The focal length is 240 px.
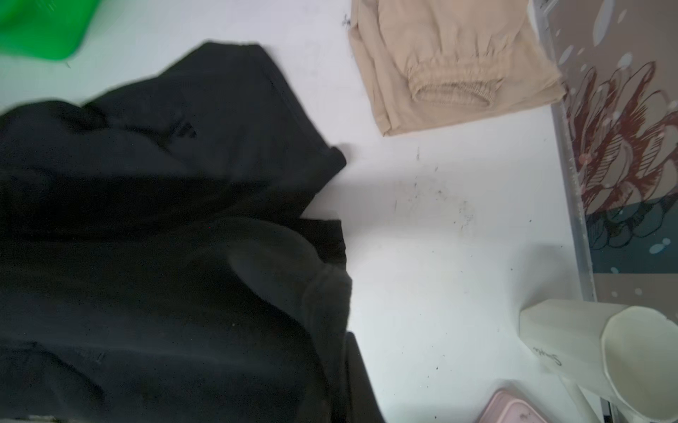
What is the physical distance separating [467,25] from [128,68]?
53.5 cm

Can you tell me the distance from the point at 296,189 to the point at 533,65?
16.24 inches

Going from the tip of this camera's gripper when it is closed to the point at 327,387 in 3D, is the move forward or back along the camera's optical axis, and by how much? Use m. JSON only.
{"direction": "back", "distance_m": 0.028}

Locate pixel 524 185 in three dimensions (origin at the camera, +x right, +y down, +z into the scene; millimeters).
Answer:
(277, -31, 352)

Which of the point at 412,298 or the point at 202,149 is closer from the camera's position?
the point at 412,298

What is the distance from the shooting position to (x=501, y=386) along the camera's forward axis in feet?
0.96

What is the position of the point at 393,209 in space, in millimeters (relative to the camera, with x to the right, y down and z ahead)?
(80, 3, 340)

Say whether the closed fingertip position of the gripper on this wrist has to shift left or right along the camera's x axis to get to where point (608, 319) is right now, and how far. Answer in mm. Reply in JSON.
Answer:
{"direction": "right", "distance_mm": 237}

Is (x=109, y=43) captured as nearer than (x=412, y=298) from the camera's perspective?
No

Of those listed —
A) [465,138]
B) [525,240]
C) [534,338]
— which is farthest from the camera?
[465,138]

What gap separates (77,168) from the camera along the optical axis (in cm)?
31.1

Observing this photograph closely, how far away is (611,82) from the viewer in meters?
0.35

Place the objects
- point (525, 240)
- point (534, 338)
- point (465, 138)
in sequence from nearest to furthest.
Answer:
1. point (534, 338)
2. point (525, 240)
3. point (465, 138)

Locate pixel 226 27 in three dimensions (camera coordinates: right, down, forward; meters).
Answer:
(-0.189, -0.288, 0.405)

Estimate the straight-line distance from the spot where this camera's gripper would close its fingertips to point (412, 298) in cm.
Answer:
24.9

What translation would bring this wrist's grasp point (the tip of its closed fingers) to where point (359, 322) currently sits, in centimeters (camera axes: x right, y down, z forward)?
(2.9, 8.7, 21.1)

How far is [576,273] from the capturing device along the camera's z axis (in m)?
0.33

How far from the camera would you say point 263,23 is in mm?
408

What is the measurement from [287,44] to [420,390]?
0.51m

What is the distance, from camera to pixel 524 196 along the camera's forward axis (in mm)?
347

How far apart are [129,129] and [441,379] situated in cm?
53.0

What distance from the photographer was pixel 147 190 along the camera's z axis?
1.075 ft

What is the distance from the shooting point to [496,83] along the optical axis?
35.7 cm

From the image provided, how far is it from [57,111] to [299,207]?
0.35 metres

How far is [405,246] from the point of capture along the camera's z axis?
0.33 meters

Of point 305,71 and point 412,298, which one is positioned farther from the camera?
point 305,71

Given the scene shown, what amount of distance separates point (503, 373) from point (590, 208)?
285mm
